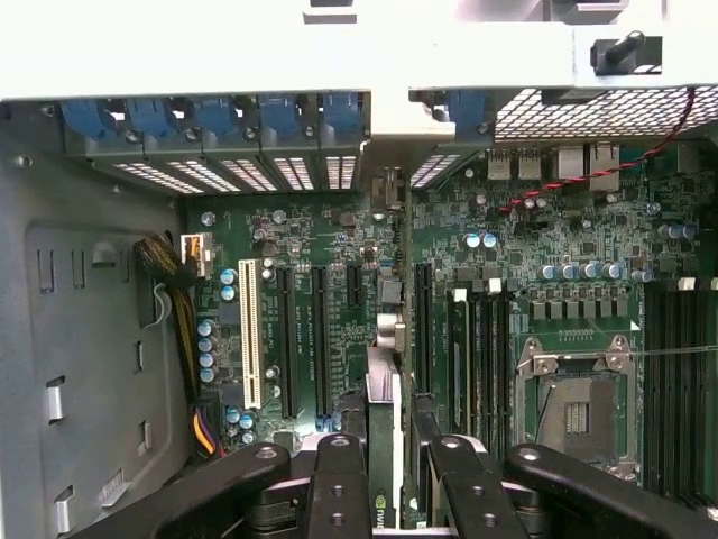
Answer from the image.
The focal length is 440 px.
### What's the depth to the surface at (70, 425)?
15.2 centimetres

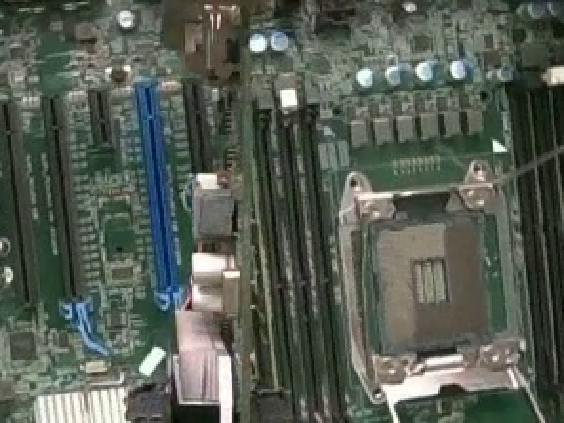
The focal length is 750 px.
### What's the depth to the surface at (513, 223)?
35.5 centimetres

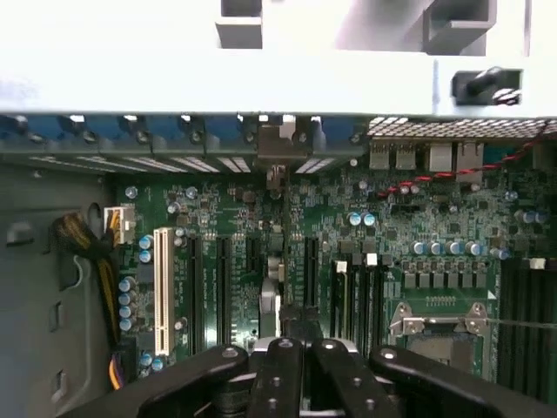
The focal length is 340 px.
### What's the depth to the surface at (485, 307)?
24.8 centimetres

